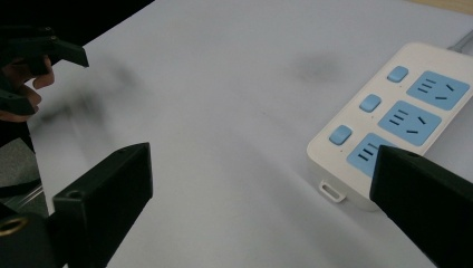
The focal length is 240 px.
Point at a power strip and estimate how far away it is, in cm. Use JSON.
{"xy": [398, 114], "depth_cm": 19.9}
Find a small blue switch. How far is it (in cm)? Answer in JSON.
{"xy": [340, 134], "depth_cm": 20.2}
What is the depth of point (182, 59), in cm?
37.3
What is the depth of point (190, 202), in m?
0.240
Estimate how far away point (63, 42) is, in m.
0.307
